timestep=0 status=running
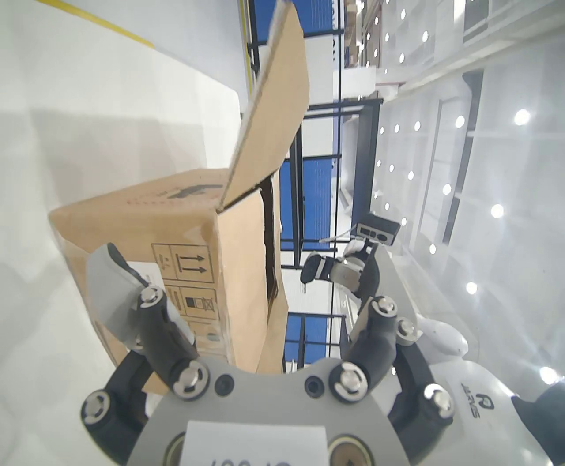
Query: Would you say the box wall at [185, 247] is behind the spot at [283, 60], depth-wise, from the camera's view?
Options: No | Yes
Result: Yes
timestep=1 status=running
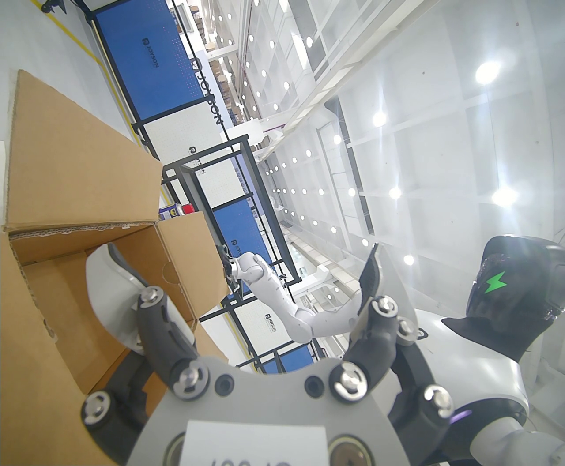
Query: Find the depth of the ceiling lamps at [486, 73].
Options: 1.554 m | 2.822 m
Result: 2.822 m
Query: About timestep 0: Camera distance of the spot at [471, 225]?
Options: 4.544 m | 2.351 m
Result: 4.544 m
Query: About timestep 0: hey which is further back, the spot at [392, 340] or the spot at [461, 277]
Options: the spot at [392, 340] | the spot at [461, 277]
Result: the spot at [461, 277]
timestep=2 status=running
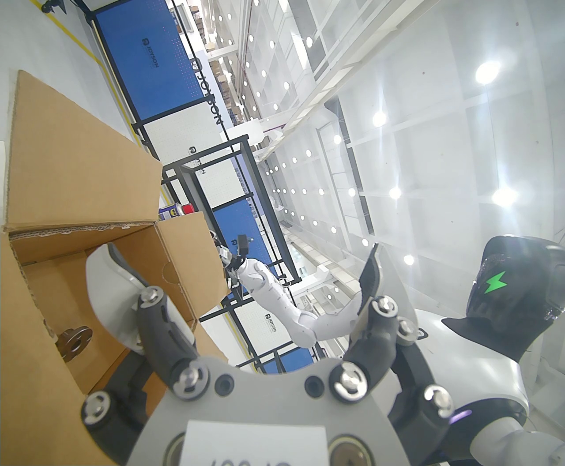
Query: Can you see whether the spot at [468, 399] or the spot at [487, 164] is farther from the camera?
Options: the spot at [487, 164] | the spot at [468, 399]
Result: the spot at [487, 164]
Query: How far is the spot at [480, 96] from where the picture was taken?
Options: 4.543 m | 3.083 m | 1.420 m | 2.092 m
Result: 3.083 m
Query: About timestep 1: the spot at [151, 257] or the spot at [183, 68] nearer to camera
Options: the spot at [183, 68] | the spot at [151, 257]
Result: the spot at [151, 257]
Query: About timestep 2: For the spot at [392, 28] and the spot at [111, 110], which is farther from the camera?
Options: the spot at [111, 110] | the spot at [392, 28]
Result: the spot at [392, 28]
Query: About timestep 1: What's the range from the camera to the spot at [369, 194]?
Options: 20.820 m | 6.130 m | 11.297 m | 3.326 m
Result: 6.130 m
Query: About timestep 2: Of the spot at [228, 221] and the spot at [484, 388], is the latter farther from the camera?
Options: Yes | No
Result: No
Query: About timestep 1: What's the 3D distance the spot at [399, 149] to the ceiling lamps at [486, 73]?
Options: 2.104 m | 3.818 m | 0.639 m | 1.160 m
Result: 2.104 m
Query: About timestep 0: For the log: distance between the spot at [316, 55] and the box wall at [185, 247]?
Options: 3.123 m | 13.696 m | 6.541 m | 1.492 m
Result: 3.123 m
